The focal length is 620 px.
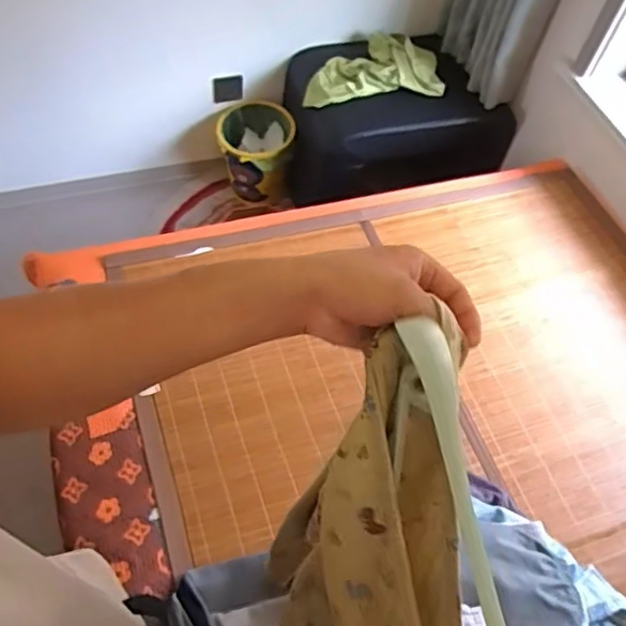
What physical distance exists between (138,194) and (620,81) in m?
1.426

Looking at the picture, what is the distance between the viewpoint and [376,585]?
1.657ft

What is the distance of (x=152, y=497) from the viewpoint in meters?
1.067

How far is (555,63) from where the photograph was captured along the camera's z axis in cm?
168.4

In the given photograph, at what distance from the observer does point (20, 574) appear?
1.193ft

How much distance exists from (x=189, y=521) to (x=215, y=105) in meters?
1.307

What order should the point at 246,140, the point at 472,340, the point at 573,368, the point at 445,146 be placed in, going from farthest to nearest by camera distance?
the point at 246,140, the point at 445,146, the point at 573,368, the point at 472,340

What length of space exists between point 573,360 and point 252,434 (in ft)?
2.192

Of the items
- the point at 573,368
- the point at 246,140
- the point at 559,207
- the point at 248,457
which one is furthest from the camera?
the point at 246,140

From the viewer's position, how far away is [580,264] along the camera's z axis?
146.2 centimetres

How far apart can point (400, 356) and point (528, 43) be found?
1.617 meters

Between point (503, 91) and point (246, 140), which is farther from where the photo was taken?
point (246, 140)

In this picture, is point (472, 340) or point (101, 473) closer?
point (472, 340)

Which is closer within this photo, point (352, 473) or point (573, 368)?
point (352, 473)

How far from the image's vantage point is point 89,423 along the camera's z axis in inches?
42.78

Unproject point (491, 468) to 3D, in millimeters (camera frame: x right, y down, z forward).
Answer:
(331, 288, 1174)

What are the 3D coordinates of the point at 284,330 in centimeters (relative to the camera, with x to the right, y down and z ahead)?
(-2.1, 1.2, 44.9)

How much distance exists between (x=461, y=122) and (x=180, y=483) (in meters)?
1.237

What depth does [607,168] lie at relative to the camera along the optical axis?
174.8 centimetres

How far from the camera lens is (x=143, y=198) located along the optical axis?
1.996 metres

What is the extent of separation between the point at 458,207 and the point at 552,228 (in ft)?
0.766

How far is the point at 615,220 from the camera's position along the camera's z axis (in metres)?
1.604

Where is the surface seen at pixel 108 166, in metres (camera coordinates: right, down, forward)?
(-0.816, -0.585, 2.444)
